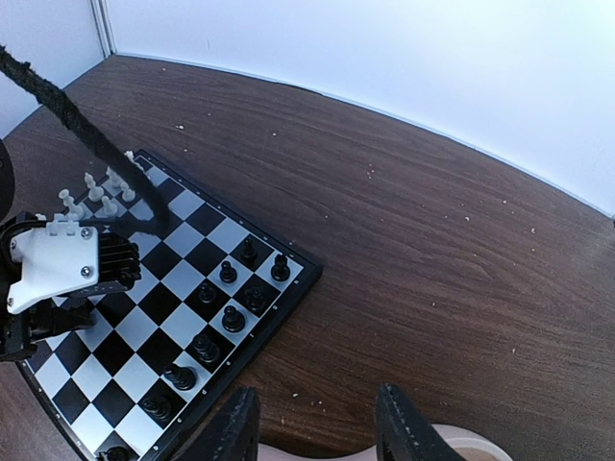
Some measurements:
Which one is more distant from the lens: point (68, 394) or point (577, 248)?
The farther one is point (577, 248).
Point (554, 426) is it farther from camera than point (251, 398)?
Yes
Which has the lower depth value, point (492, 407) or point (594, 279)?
Looks like point (492, 407).
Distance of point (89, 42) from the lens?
Somewhere near 0.557 meters.
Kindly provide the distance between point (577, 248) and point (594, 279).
Around 0.055 meters, point to point.
